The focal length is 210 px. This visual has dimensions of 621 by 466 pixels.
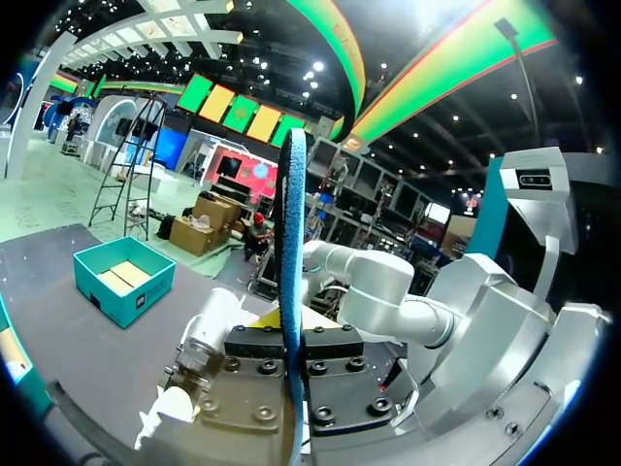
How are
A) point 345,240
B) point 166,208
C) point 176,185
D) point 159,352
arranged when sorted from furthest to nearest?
point 176,185 → point 166,208 → point 345,240 → point 159,352

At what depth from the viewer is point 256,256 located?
3.83 metres

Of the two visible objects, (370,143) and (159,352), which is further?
(370,143)

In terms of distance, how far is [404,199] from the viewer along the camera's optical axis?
2415 mm

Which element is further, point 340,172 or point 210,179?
point 210,179

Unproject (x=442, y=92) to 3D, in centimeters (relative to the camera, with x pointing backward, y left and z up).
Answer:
(-279.5, -293.8, 292.9)

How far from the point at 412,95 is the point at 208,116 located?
668.4 cm

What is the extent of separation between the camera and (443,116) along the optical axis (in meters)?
3.97

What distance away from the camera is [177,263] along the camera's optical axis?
3.277 feet

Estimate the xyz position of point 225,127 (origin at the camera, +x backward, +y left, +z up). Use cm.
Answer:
(-652.2, 286.5, 386.4)

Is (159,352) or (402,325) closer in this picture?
(402,325)

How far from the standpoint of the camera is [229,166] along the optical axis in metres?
6.48

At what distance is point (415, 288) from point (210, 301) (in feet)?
16.72

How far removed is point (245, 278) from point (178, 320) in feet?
7.61

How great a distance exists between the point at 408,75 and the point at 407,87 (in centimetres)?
40.2

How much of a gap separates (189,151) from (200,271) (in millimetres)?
5990

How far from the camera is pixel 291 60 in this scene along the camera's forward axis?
4286 mm

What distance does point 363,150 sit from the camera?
632.1cm

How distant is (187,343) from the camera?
410 millimetres

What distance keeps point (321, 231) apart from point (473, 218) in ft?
20.95

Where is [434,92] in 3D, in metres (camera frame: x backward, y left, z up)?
(-2.941, -2.795, 2.972)

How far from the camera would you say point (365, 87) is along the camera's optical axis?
4.39 meters

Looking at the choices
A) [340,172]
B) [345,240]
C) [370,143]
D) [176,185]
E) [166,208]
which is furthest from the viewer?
[370,143]
